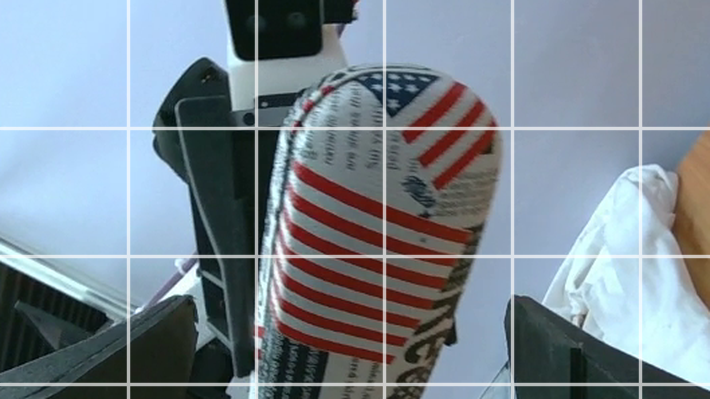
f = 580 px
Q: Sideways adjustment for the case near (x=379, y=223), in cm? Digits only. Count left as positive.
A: -0.8
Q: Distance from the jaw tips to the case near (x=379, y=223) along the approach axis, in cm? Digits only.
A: 1.9
